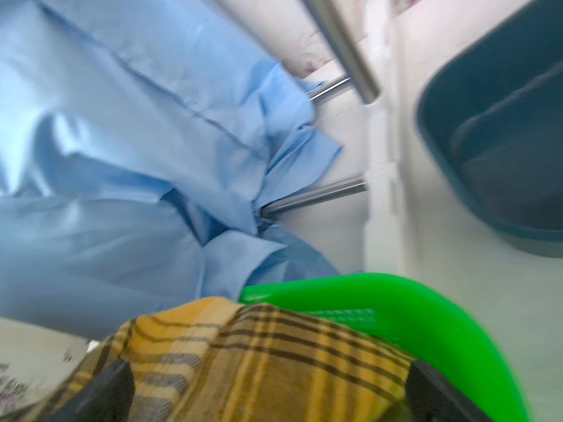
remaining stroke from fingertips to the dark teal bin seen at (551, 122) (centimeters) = 16.7
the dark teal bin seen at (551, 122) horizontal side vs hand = right
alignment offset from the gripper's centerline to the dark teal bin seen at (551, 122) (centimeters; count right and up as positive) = [22.5, 5.4]
